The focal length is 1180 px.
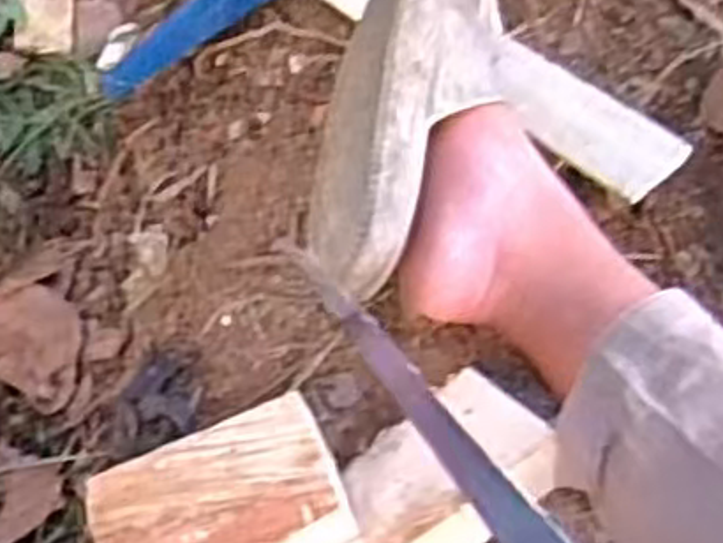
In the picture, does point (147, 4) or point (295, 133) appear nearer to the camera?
point (295, 133)

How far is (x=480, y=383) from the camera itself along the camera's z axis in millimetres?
737

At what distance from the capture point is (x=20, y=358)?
0.885m

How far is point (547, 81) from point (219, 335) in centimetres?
28.2

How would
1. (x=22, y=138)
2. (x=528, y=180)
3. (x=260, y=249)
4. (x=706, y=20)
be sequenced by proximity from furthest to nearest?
(x=22, y=138) → (x=706, y=20) → (x=260, y=249) → (x=528, y=180)

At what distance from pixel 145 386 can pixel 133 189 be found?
24.3cm

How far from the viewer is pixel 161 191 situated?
3.127ft

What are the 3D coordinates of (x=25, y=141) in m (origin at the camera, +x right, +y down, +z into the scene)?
(-0.293, -0.113, 1.028)

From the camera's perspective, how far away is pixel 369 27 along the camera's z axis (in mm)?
795

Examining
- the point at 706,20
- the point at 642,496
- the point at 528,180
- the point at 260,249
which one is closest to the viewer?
the point at 642,496

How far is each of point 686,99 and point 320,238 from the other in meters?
0.324

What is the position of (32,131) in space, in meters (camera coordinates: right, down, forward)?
(-0.288, -0.123, 1.031)

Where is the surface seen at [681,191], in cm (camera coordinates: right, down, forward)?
(23.3, -5.9, 85.4)

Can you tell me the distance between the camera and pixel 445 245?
714mm

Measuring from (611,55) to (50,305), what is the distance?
0.468m

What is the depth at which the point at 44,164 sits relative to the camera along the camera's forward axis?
1015mm

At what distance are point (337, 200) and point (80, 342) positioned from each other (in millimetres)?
278

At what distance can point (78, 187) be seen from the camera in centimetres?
100.0

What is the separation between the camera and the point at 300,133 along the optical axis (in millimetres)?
858

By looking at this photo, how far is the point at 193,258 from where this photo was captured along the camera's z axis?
855 millimetres

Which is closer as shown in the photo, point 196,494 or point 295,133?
point 196,494

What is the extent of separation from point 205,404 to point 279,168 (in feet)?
0.614
